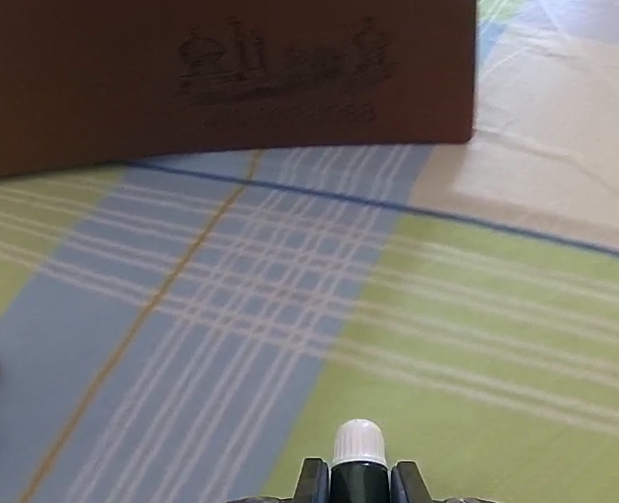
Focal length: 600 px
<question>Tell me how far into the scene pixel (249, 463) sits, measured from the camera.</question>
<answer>17.9 centimetres</answer>
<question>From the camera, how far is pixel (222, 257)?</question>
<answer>24.5 centimetres</answer>
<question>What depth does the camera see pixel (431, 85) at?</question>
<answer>24.4 centimetres</answer>
